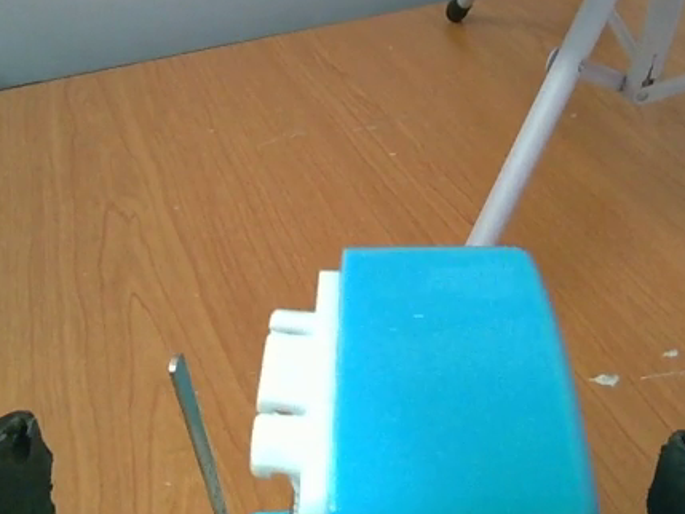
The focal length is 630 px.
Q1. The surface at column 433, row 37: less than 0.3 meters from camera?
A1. no

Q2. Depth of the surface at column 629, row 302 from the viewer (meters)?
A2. It's about 0.327 meters away.

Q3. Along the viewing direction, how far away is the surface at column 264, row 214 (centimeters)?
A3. 38.9 centimeters from the camera.

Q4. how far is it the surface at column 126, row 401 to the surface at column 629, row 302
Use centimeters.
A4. Just about 25.8 centimeters.

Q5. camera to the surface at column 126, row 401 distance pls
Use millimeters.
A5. Estimated at 296 millimeters.

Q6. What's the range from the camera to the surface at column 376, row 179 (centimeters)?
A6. Around 41.0 centimeters.

